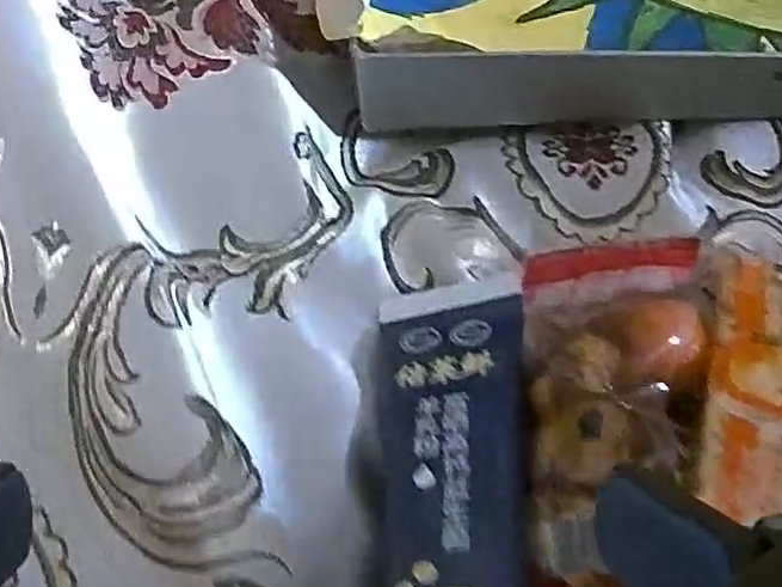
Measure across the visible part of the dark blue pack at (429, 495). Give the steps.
True size ~ 3.7 cm
Edges: (377, 497), (524, 492)
Size in pixels = sqrt((524 - 377)**2 + (497 - 492)**2) = 147 px
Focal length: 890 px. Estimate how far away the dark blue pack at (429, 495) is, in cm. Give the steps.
Depth = focal length * true size / size in pixels = 890 * 3.7 / 147 = 22.4 cm
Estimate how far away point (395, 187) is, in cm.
30.5
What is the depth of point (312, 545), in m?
0.207
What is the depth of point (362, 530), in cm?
21.8
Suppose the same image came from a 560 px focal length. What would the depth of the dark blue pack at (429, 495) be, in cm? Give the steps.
Depth = focal length * true size / size in pixels = 560 * 3.7 / 147 = 14.1 cm
